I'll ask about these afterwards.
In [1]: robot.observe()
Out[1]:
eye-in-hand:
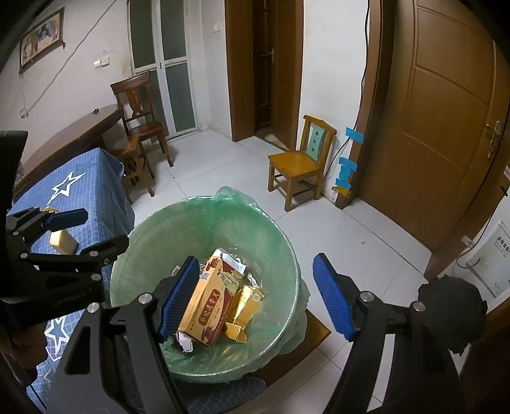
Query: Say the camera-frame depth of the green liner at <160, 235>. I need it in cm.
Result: 27.6 cm
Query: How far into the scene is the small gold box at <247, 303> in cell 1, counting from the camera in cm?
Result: 27.3 cm
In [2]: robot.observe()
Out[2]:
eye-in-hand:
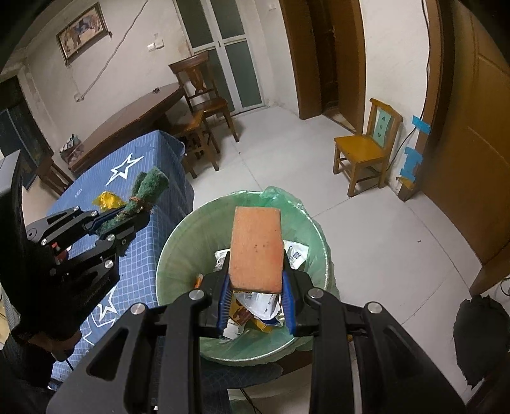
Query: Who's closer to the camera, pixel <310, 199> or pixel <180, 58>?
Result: pixel <310, 199>
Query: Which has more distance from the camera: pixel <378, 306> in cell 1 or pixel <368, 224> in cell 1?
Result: pixel <368, 224> in cell 1
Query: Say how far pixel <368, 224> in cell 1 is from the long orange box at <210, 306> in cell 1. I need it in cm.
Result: 119.7 cm
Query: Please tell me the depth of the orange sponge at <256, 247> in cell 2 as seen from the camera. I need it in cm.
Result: 9.9 cm
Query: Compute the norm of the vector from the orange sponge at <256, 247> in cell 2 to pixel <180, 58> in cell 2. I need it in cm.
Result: 228.0 cm
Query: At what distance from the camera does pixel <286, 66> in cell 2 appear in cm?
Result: 155.1 cm
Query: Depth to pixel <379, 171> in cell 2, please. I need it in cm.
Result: 105.7 cm
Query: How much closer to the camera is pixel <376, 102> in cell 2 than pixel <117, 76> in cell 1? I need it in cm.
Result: 41.8 cm
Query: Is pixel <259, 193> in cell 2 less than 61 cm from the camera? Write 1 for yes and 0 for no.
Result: 1
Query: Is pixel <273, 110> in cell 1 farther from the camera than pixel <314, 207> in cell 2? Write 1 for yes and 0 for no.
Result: 1
